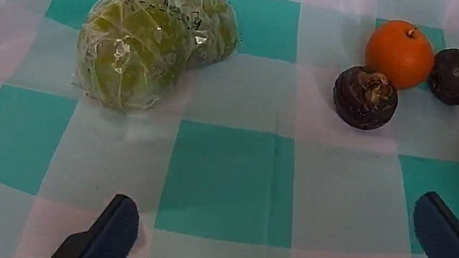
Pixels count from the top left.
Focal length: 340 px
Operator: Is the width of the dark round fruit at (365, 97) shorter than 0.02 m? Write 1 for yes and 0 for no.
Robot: 0
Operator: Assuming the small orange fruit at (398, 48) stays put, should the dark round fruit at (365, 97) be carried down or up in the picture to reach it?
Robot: Up
